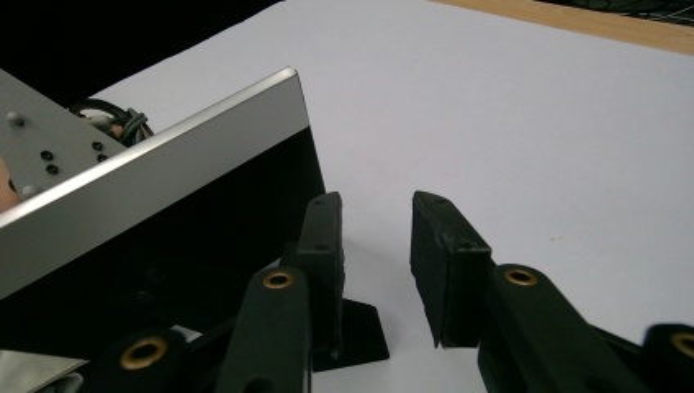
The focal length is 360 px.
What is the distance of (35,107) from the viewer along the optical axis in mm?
171

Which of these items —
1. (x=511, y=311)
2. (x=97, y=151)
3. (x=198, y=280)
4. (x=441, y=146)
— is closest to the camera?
(x=511, y=311)

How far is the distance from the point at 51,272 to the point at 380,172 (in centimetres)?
22.6

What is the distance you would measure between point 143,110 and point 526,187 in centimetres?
45.3

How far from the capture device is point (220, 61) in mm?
507

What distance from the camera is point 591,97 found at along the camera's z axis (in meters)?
0.317

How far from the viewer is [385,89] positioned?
38.6cm

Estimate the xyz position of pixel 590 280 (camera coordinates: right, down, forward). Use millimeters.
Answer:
(147, 51, 213)

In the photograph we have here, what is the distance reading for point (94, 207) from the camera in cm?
13.6

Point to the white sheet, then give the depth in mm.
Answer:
(509,123), 315 mm

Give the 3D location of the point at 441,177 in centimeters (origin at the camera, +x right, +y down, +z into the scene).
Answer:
(7.7, -1.5, 28.8)

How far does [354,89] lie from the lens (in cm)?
39.8

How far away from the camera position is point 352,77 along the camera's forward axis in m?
0.415

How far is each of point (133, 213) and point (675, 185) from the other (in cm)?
33.1

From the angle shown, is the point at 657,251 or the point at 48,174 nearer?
the point at 48,174

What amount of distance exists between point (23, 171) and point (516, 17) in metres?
0.524

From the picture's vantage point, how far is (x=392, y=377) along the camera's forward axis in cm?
19.9

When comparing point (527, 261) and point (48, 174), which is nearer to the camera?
point (48, 174)
